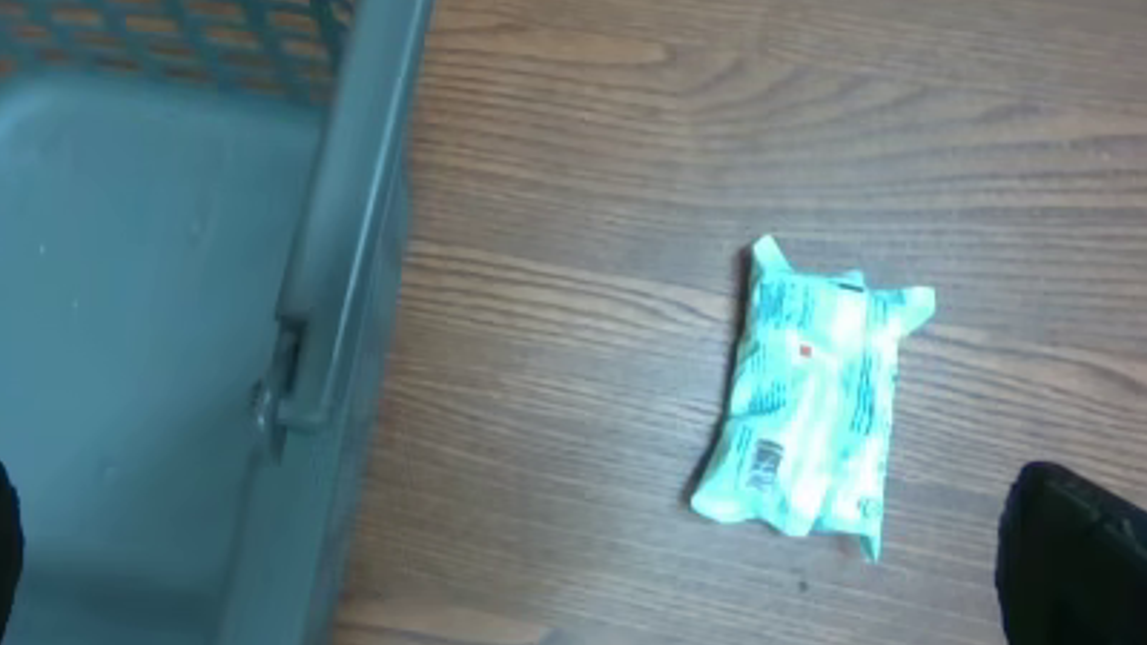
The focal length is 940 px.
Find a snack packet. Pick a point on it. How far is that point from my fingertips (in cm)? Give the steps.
Where the fingertips would meet: pixel (490, 514), depth: about 9.5 cm
Snack packet: pixel (795, 471), depth: about 40.1 cm
Ahead = object depth - fingertip depth = 40.1 - 9.5 = 30.6 cm
Right of the fingertips: about 12.9 cm
Down from the fingertips: about 9.0 cm
Total distance = sqrt(ahead^2 + right^2 + down^2) = sqrt(30.6^2 + 12.9^2 + 9.0^2) = 34.4 cm
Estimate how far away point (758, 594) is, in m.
0.41
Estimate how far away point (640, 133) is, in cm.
47.1
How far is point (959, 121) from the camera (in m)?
0.46
